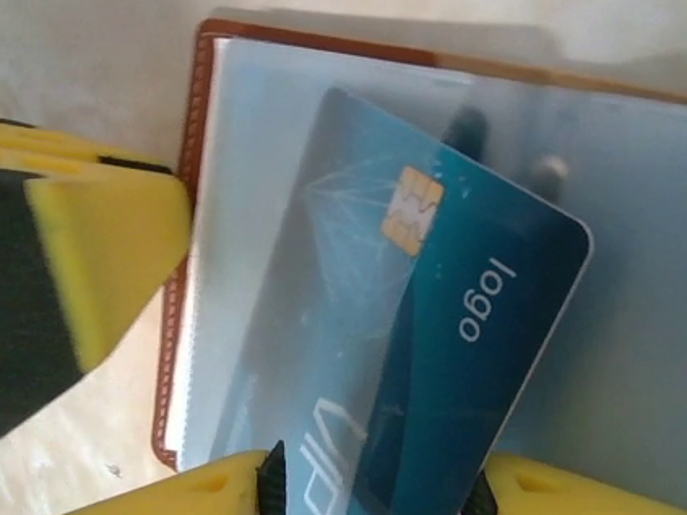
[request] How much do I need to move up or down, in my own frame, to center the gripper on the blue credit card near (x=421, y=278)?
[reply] 2.9 cm up
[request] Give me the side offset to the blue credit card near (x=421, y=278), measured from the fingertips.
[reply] 0.7 cm right
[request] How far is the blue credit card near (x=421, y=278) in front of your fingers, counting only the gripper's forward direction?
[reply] About 1.0 cm
